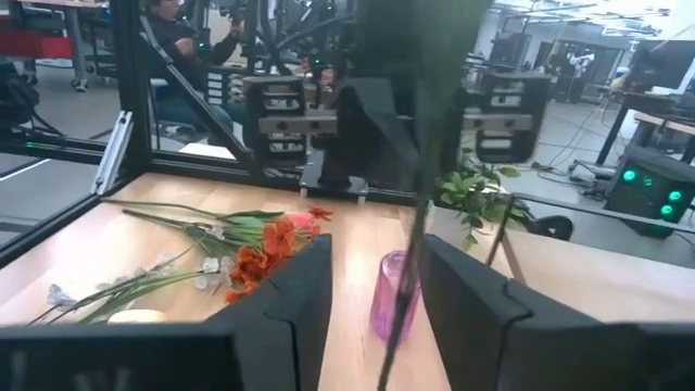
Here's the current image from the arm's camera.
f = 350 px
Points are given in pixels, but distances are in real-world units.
Operator: Please compute the straight-line distance between the point at x=295, y=159 and the point at x=346, y=303.
Robot: 23.0 cm
Operator: Determine whether the point at x=592, y=275 or the point at x=350, y=375 is closer to the camera.
Robot: The point at x=592, y=275
Operator: What is the distance between the point at x=506, y=215 and the point at x=193, y=96, measured point to point?
Robot: 52.2 cm
Operator: distance from camera to the point at x=295, y=159?
Robot: 22.9 cm
Operator: Which one's nearer, the point at x=245, y=185 or the point at x=346, y=303?
Robot: The point at x=346, y=303
Operator: In this picture, how far from the camera is the point at x=506, y=215?
Robot: 29.6 cm
